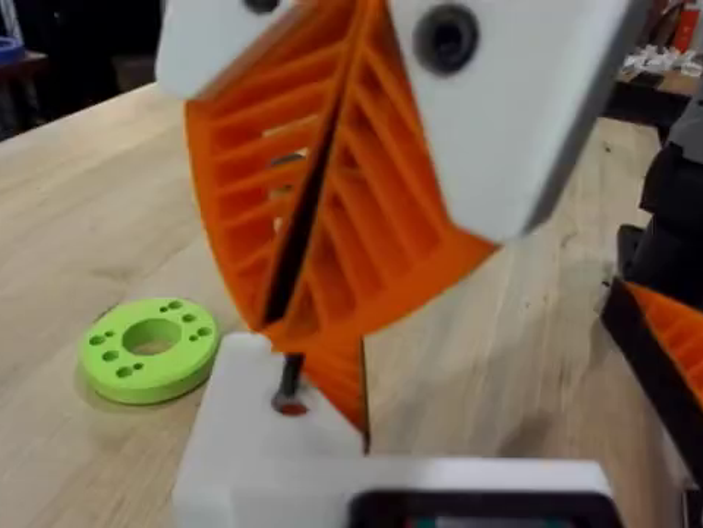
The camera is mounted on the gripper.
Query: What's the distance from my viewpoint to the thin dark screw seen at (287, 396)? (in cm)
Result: 16.3 cm.
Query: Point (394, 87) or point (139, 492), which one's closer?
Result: Point (394, 87).
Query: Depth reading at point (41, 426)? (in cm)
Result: 32.5 cm.
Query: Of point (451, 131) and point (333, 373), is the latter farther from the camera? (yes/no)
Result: Yes.
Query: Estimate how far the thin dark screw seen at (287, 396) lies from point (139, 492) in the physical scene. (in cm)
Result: 18.4 cm.
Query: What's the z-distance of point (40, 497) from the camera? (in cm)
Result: 28.8 cm.
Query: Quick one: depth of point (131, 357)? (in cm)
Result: 34.8 cm.
